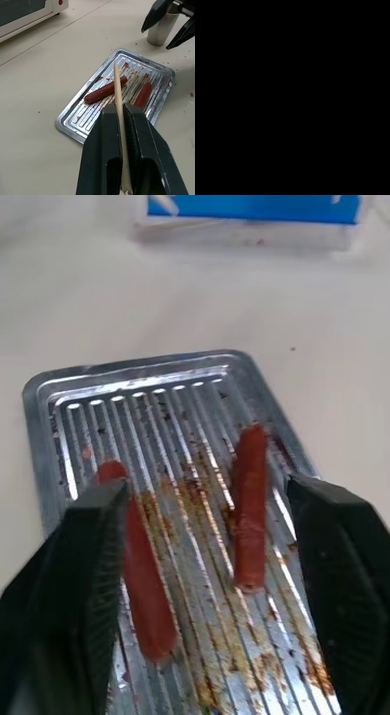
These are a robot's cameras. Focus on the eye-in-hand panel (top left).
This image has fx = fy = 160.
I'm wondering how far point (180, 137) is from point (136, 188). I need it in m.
Around 0.228 metres

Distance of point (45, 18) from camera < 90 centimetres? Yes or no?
Yes

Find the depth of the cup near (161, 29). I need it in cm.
Around 35.7 centimetres

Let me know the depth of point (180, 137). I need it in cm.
Around 25.5 centimetres

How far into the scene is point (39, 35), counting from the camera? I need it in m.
Around 0.404 metres

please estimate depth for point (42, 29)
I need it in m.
Around 0.418 metres

